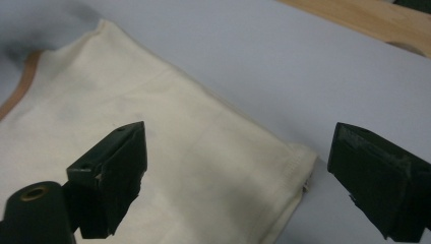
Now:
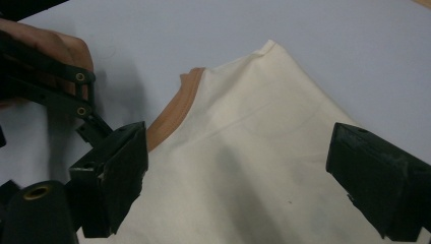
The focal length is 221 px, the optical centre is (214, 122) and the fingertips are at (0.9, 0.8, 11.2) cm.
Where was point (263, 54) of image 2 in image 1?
[99, 31]
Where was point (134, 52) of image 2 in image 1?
out of view
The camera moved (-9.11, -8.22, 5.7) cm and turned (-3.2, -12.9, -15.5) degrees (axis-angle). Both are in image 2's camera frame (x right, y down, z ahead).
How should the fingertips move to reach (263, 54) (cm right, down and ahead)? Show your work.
In image 1: (99, 31)
Lens distortion: small
Without the rotation = (99, 31) rotated by (3.2, 12.9, 15.5) degrees = (182, 4)
Shift in x = 182 - 263 = -81 px
Pixels from centre = 182 - 214 = -32 px
Depth = (focal length * move right - pixels from centre * move ahead) / shift = (221 * (-9.11) - (-32) * 5.7) / (-81) = (-2013.31 - (-182.4)) / (-81) = -1830.91 / (-81) = 22.6 cm
Right of the camera = (x - centre x) * depth / focal length = (263 - 214) * 22.6 / 221 = 5.0 cm
Down from the camera = (y - centre y) * depth / focal length = (54 - 122) * 22.6 / 221 = -7.0 cm
From the fingertips = (right, down, depth) - fingertips = (5.0, -7.0, 22.6) - (0.9, 0.8, 11.2) = (4.1, -7.8, 11.4) cm
If I closed now, would that point be between the fingertips? no
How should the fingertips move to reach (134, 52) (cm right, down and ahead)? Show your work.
In image 1: out of view, so can't triangulate
Depth by eye ~ 25.6 cm
Right of the camera = (x - centre x) * depth / focal length = (134 - 214) * 25.6 / 221 = -9.3 cm
Down from the camera = (y - centre y) * depth / focal length = (52 - 122) * 25.6 / 221 = -8.1 cm
From the fingertips = (right, down, depth) - fingertips = (-9.3, -8.1, 25.6) - (0.9, 0.8, 11.2) = (-10.2, -8.9, 14.4) cm
If I closed now, would that point be between the fingertips? no
